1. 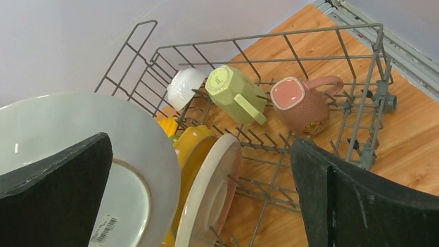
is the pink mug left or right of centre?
right
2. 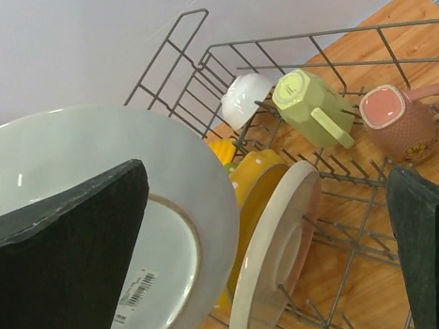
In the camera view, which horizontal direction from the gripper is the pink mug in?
right
